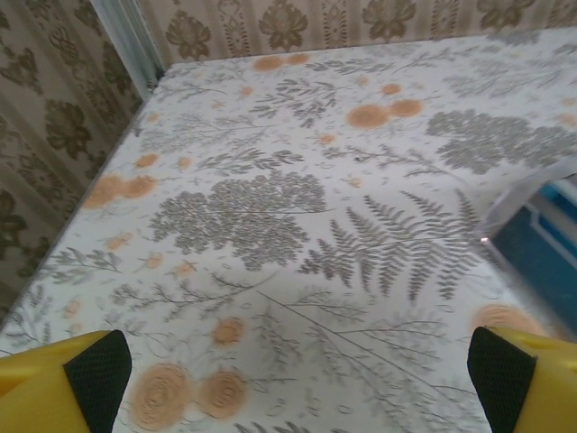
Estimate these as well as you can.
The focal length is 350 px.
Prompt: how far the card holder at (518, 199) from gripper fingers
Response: My estimate: 20.7 cm.

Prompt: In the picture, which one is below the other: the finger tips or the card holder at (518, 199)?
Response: In the picture, the finger tips are below the card holder at (518, 199).

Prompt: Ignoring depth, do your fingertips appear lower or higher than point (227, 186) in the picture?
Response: The fingertips are lower in the picture.

